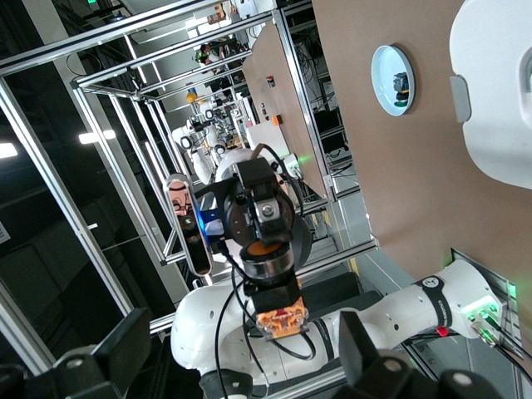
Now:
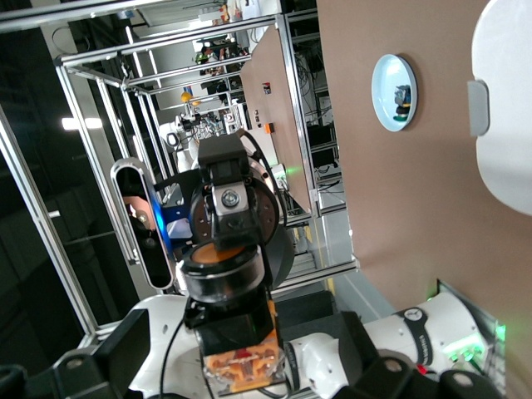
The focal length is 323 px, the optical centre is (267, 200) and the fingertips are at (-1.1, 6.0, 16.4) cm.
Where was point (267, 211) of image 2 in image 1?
[286, 213]
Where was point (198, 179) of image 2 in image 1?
[229, 188]
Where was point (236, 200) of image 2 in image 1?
[271, 211]
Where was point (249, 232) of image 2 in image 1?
[282, 233]
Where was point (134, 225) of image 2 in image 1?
[182, 227]
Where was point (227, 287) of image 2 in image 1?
[272, 269]
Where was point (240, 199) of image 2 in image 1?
[274, 210]
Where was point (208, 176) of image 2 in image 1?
[250, 195]
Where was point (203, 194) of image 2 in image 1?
[237, 202]
